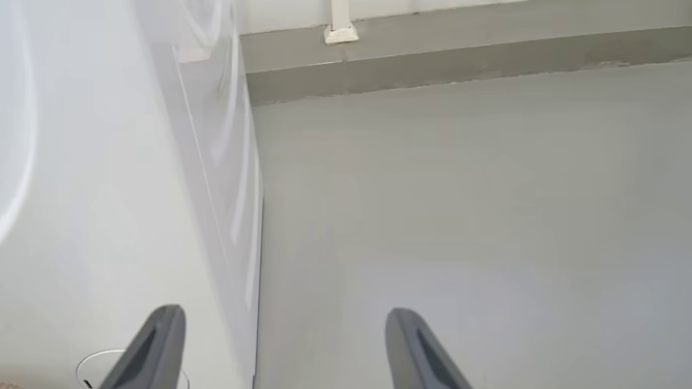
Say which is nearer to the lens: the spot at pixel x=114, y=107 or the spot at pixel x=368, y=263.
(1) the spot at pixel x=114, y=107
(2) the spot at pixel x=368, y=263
1
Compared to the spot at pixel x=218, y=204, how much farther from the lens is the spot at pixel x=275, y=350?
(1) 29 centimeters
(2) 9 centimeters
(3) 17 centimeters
3
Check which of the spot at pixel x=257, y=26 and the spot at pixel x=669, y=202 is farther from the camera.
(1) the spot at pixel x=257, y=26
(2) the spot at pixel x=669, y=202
1
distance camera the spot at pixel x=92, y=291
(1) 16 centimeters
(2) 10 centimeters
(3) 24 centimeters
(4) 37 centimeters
4
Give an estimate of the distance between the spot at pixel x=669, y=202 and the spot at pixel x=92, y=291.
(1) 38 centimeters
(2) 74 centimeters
2
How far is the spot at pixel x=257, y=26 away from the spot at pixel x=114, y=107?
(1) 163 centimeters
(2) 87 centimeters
2
